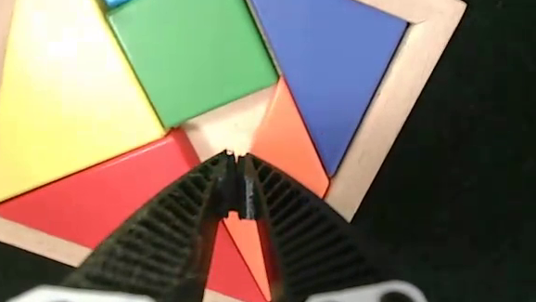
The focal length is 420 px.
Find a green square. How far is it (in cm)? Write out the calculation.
Location: (190, 39)
Edges: (137, 74), (251, 17)
Size in pixels = √((251 − 137)² + (74 − 17)²) = 127 px
Real size ≈ 3.7 cm
Depth = focal length × real size / size in pixels = 420 × 3.7 / 127 = 12.2 cm
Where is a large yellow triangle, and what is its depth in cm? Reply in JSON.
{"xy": [72, 111], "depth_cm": 12.6}
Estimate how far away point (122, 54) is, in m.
0.119
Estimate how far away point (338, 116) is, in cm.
12.4
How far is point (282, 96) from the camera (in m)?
0.122
